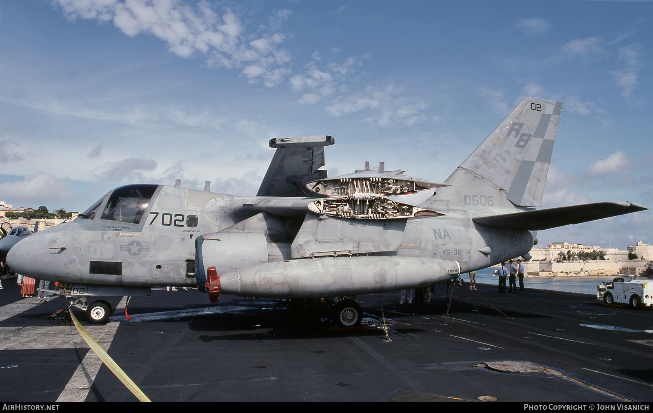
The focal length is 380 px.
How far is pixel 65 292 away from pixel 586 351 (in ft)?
41.4

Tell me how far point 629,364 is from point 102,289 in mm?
12238

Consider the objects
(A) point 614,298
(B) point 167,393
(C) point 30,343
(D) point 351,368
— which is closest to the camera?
(B) point 167,393

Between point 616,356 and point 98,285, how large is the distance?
12.4m

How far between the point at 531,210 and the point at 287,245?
24.8 feet

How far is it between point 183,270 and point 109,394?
5.62 meters

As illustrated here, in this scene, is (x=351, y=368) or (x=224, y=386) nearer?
(x=224, y=386)

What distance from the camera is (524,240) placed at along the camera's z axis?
42.5ft

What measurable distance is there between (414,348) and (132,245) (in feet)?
25.4

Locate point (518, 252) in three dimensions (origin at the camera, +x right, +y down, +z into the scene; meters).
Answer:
(6.46, 1.56, 12.81)

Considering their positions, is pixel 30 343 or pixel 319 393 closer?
pixel 319 393

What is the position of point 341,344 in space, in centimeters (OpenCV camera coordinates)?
(35, 315, 867)

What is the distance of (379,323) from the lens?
1166 cm

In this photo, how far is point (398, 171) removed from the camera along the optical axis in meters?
11.0

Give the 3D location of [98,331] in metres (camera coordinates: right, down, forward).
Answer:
(-5.84, 3.20, 9.73)

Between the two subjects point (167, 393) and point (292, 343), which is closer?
point (167, 393)

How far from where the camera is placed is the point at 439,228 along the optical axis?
38.9 ft

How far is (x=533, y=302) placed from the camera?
1745 cm

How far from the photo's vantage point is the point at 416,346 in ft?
27.1

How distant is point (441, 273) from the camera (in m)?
10.1

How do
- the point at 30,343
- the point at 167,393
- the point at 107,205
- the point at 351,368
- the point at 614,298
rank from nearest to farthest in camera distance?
1. the point at 167,393
2. the point at 351,368
3. the point at 30,343
4. the point at 107,205
5. the point at 614,298

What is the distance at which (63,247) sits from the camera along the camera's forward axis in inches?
393

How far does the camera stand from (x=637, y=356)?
293 inches
